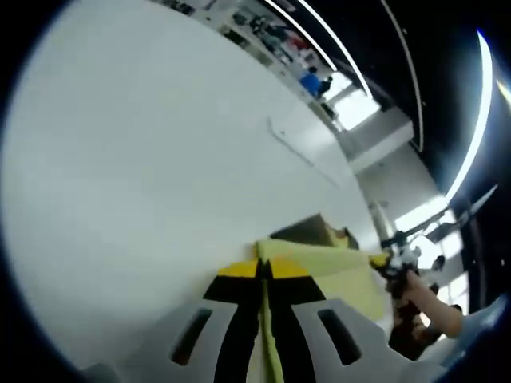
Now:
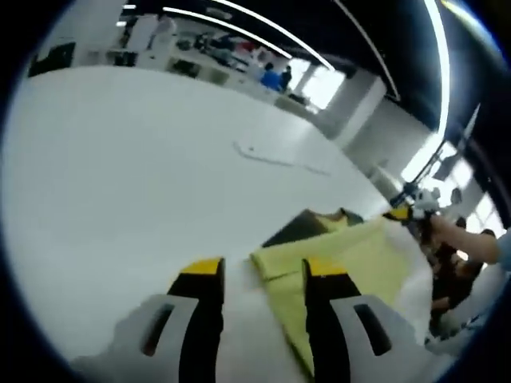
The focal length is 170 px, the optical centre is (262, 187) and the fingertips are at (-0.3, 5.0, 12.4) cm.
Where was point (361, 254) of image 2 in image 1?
[349, 280]
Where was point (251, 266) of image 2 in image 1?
[253, 255]
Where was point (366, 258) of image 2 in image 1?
[352, 286]
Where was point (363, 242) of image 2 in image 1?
[353, 270]
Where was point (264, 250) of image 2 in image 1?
[271, 241]
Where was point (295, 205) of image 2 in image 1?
[307, 206]
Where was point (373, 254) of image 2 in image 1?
[357, 285]
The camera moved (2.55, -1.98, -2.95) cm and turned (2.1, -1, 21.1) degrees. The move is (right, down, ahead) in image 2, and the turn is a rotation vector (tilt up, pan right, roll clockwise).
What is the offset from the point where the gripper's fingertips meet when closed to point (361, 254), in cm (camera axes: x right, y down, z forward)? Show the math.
In image 1: (349, 280)
Lens distortion: too large to triangulate
Estimated depth ~ 23.7 cm
Right of the camera ~ 16.8 cm
Down from the camera ~ 11.2 cm
Offset = (right, down, depth) - fingertips = (16.8, 11.2, 23.7) - (-0.3, 5.0, 12.4) = (17.1, 6.2, 11.3) cm
Between the fingers? no
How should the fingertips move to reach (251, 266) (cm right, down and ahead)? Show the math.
In image 1: (253, 255)
Lens distortion: small
Corrected for the turn = (253, 255) rotated by (-2.1, 1, -21.1) degrees = (282, 260)
Disparity in x = 282 - 251 = 31 px
Pixels from centre = 282 - 262 = 20 px
Depth = (focal length * move right - pixels from centre * move ahead) / disparity = (170 * 2.55 - 20 * (-2.95)) / 31 = (433.5 - (-59)) / 31 = 492.5 / 31 = 15.9 cm
Right of the camera ~ -1.1 cm
Down from the camera ~ 8.0 cm
Offset = (right, down, depth) - fingertips = (-1.1, 8.0, 15.9) - (-0.3, 5.0, 12.4) = (-0.8, 3.0, 3.5) cm
Between the fingers? no
